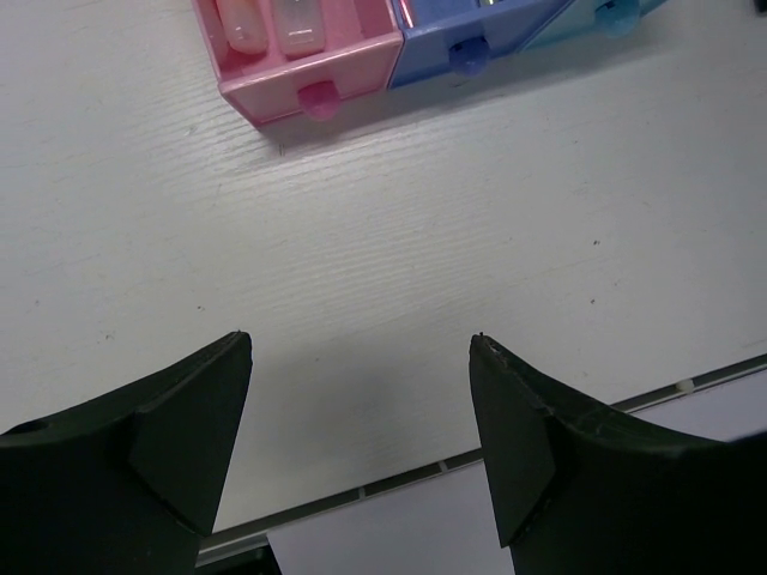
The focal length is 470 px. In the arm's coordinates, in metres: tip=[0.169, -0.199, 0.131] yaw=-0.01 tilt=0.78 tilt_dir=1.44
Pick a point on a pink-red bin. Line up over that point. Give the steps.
Pink-red bin: pixel (314, 66)
Spot straight below the gripper: (342, 297)
Offset right in the image ≈ -0.013 m
Offset up in the image ≈ 0.101 m
Image right, in the arm's axes = (cos(yaw), sin(yaw)) = (cos(-0.01), sin(-0.01)) = (1.000, -0.010)
Image up, in the arm's axes = (-sin(yaw), cos(yaw)) = (0.010, 1.000)
Move = offset right × image right + offset up × image up = -0.013 × (1.000, -0.010) + 0.101 × (0.010, 1.000) = (-0.012, 0.101) m
Target = tip + move = (0.169, -0.199) + (-0.012, 0.101) = (0.157, -0.098) m
Distance to move = √((-0.012)² + 0.101²) = 0.102 m
Lined up already (within 0.02 m)? 0.102 ≥ 0.02, so no
